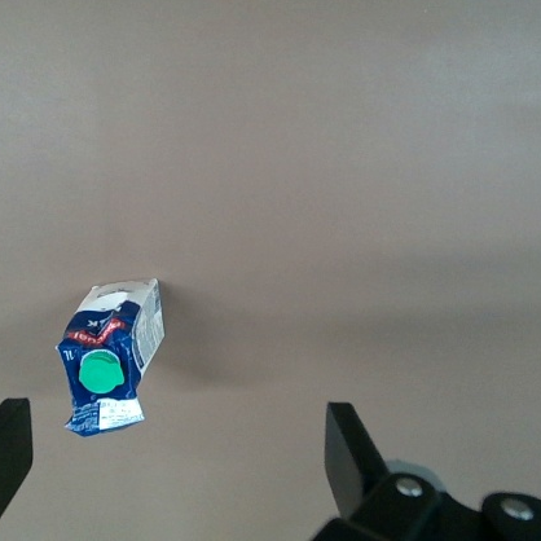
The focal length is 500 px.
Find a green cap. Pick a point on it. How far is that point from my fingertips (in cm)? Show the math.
Where the fingertips would meet: pixel (183, 414), depth ≈ 16.4 cm
Green cap: pixel (100, 375), depth ≈ 38.6 cm
Forward = object depth - fingertip depth = 38.6 - 16.4 = 22.2 cm
Right of the fingertips ≈ -7.9 cm
Down from the fingertips ≈ 5.1 cm
Straight-line distance = √(forward² + right² + down²) = √(22.2² + (-7.9)² + 5.1²) = 24.1 cm
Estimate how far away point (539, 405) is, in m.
0.60
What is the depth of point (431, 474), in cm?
61.3
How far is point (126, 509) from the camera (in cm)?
61.8
